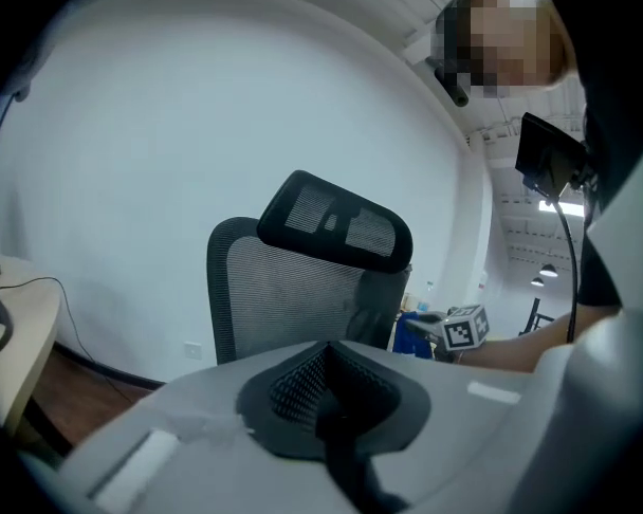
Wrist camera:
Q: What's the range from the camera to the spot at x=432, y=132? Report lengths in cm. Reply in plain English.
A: The spot at x=432, y=132 is at a depth of 107.5 centimeters.
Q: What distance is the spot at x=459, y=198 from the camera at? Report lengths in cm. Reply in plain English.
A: In camera coordinates, the spot at x=459, y=198 has a depth of 140.5 centimeters.
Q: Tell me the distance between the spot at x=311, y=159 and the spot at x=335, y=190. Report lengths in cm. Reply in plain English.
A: Taking depth into account, the spot at x=311, y=159 and the spot at x=335, y=190 are 51.2 centimeters apart.
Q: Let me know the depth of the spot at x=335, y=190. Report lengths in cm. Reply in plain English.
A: In this image, the depth of the spot at x=335, y=190 is roughly 34.6 centimeters.
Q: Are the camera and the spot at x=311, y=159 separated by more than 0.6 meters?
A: Yes
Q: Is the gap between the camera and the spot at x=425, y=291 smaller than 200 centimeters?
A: Yes
